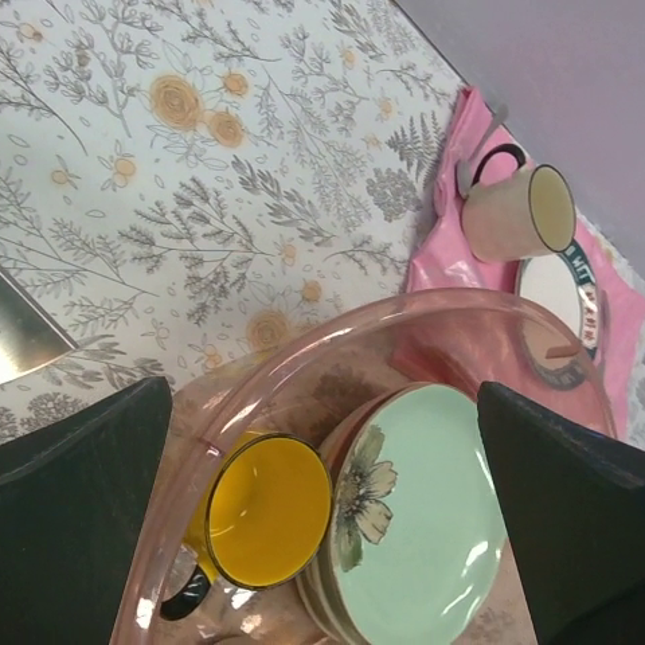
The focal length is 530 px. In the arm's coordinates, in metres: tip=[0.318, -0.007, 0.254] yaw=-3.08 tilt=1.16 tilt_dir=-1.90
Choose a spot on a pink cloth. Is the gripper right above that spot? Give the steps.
Pink cloth: at (442, 262)
Going straight down, the gripper lands at: (79, 393)
Error right in the image ≈ 0.315 m
Error up in the image ≈ 0.129 m
Image right, in the arm's axes = (cos(yaw), sin(yaw)) = (cos(-3.08), sin(-3.08)) = (-0.998, -0.062)
Image up, in the arm's axes = (-sin(yaw), cos(yaw)) = (0.062, -0.998)
Move = error right · image right + error up · image up = 0.315 · (-0.998, -0.062) + 0.129 · (0.062, -0.998) = (-0.306, -0.148) m
New position = tip + move = (0.318, -0.007) + (-0.306, -0.148) = (0.012, -0.155) m
Length of the move = √((-0.306)² + (-0.148)²) = 0.340 m
Lined up (within 0.02 m)? 0.340 ≥ 0.02, so no
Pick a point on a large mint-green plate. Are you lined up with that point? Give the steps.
Large mint-green plate: at (415, 536)
Going straight down, the gripper lands at: (79, 393)
Error right in the image ≈ 0.229 m
Error up in the image ≈ -0.107 m
Image right, in the arm's axes = (cos(yaw), sin(yaw)) = (cos(-3.08), sin(-3.08)) = (-0.998, -0.062)
Image up, in the arm's axes = (-sin(yaw), cos(yaw)) = (0.062, -0.998)
Move = error right · image right + error up · image up = 0.229 · (-0.998, -0.062) + (-0.107) · (0.062, -0.998) = (-0.235, 0.093) m
New position = tip + move = (0.318, -0.007) + (-0.235, 0.093) = (0.083, 0.086) m
Length of the move = √((-0.235)² + 0.093²) = 0.253 m
Lined up (within 0.02 m)? 0.253 ≥ 0.02, so no
